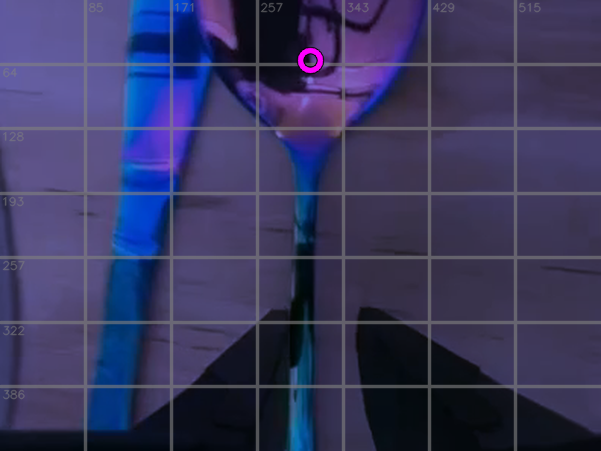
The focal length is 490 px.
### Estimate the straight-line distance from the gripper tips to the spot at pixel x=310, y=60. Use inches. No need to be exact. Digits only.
2

